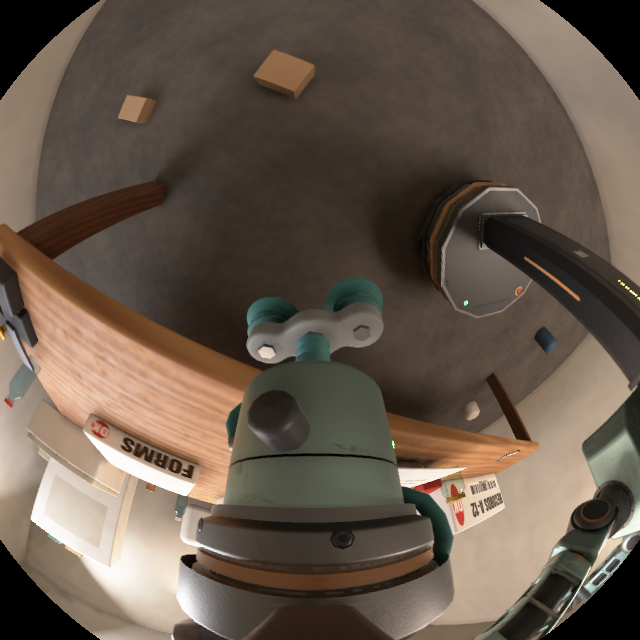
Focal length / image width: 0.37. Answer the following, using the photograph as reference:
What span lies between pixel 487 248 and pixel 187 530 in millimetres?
3181

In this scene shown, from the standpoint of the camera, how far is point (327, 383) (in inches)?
2.42

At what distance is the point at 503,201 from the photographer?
55.3cm

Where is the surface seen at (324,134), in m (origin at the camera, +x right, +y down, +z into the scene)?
(0.016, -0.669, 0.659)

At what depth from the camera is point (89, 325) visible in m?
0.228

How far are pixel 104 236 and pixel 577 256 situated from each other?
1.837 meters

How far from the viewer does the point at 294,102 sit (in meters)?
0.576

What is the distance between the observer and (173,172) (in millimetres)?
690

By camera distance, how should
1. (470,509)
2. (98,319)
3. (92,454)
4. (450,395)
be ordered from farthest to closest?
(450,395)
(470,509)
(92,454)
(98,319)

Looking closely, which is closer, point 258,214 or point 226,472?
point 226,472

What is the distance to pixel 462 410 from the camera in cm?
178.1

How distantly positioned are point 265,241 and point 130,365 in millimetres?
747

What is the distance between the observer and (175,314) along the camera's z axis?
1108 mm

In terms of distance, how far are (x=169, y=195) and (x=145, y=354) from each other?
33.38 inches

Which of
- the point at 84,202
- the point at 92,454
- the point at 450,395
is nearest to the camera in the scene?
the point at 84,202

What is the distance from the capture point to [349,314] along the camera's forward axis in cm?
10.6

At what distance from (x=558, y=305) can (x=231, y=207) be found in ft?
7.304

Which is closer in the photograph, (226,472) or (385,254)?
(226,472)

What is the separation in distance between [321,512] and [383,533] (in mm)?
12

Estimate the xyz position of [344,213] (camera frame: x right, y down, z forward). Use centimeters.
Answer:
(9.6, -41.6, 84.7)

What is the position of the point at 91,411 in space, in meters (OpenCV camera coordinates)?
(-0.668, 0.268, 0.411)

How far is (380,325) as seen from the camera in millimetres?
109
